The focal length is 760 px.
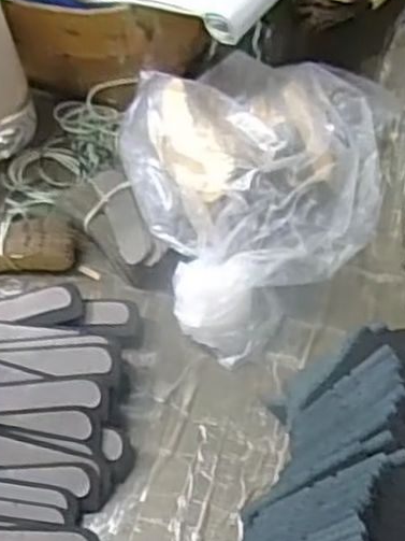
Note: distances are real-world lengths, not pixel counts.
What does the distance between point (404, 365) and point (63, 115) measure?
1.092 ft

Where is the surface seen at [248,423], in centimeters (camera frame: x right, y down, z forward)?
(2.8, 9.2, 45.2)

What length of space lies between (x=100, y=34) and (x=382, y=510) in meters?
0.376

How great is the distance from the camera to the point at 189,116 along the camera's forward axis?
511 millimetres

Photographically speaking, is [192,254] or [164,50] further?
[164,50]

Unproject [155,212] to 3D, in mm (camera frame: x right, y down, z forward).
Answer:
(-30, -35, 516)

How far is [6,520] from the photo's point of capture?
0.414 metres

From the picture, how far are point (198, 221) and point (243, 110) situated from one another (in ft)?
0.277

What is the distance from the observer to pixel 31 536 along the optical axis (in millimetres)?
396

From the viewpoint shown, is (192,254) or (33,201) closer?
(192,254)

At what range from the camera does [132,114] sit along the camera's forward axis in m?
0.537

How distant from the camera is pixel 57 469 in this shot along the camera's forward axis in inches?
16.94

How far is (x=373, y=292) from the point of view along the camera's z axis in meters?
0.503

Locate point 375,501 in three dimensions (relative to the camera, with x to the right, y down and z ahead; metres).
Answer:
(0.092, 0.123, 0.387)

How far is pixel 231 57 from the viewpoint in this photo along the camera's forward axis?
659mm

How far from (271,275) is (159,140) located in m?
0.113

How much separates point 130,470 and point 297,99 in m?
0.268

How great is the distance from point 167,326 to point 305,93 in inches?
7.19

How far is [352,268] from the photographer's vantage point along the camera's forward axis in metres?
0.515

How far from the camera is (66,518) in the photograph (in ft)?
1.353
